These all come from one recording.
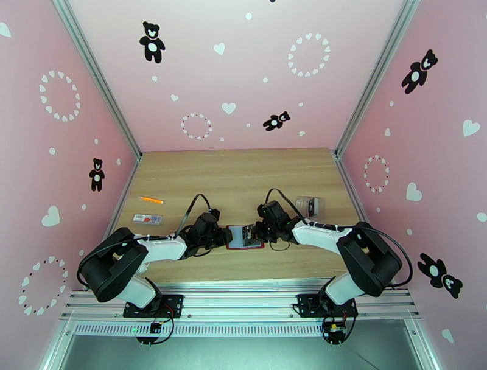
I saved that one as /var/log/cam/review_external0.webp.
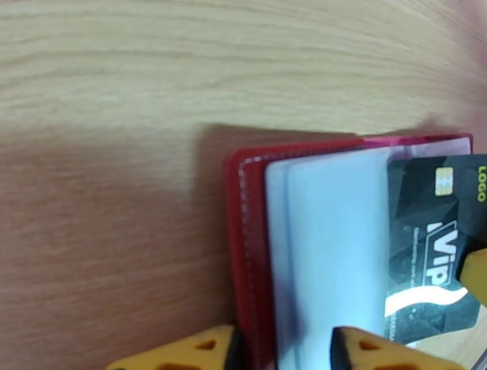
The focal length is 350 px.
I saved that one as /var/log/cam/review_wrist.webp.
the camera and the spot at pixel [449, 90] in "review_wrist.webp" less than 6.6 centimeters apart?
no
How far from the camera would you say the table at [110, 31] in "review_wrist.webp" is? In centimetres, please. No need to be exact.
7
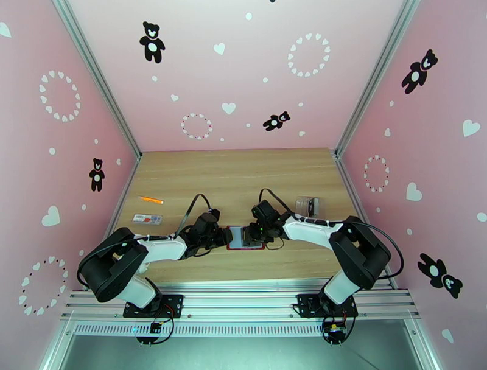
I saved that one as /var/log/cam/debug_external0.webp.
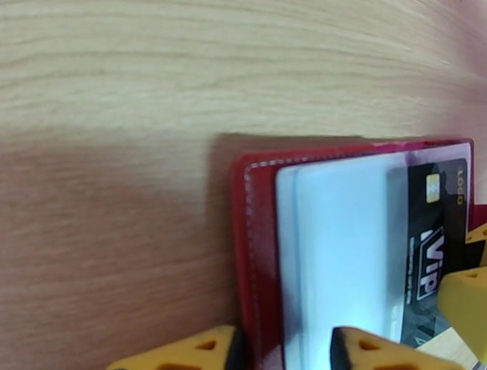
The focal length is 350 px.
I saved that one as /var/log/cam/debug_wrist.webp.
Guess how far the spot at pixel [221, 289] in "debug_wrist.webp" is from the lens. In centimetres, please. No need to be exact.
9
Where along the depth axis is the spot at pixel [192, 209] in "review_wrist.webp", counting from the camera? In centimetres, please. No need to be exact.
9
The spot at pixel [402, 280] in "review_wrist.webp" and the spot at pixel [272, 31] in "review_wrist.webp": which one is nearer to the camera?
spot at pixel [272, 31] in "review_wrist.webp"
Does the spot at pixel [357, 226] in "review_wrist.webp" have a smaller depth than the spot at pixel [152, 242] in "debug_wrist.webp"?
no
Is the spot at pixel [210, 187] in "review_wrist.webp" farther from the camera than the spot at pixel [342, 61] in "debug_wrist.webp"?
no
